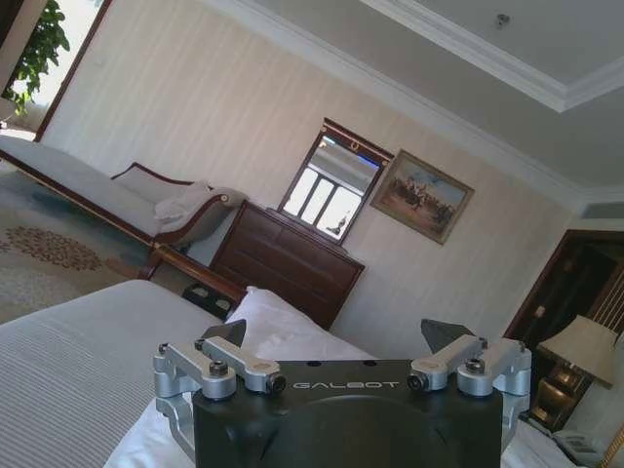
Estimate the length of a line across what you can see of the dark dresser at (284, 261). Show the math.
Physical size ≈ 112.9 cm
Edges: (228, 232), (347, 295)
Apparent size = sqrt((347 - 228)^2 + (295 - 232)^2) = 135 px
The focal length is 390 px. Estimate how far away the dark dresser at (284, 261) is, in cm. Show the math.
Depth = focal length * physical size / apparent size = 390 * 112.9 / 135 = 326.2 cm
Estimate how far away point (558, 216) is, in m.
3.64
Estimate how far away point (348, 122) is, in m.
3.64
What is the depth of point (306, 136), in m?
3.65
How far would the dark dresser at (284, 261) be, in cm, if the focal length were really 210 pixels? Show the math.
Depth = focal length * physical size / apparent size = 210 * 112.9 / 135 = 175.6 cm
